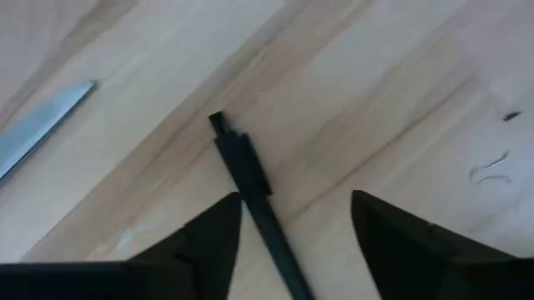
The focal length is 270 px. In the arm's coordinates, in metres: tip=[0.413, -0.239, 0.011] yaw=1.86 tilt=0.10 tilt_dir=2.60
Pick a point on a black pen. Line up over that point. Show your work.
Black pen: pixel (251, 178)
Spot straight below the gripper: (289, 187)
Offset right in the image ≈ -0.017 m
Offset up in the image ≈ 0.005 m
Image right, in the arm's axes = (cos(yaw), sin(yaw)) = (cos(1.86), sin(1.86)) = (-0.285, 0.958)
Image up, in the arm's axes = (-sin(yaw), cos(yaw)) = (-0.958, -0.285)
Move = offset right * image right + offset up * image up = -0.017 * (-0.285, 0.958) + 0.005 * (-0.958, -0.285) = (0.000, -0.018) m
Target = tip + move = (0.413, -0.239) + (0.000, -0.018) = (0.413, -0.257) m
Length of the move = sqrt(0.000^2 + (-0.018)^2) = 0.018 m
Already lined up (within 0.02 m)? 0.018 < 0.02, so yes
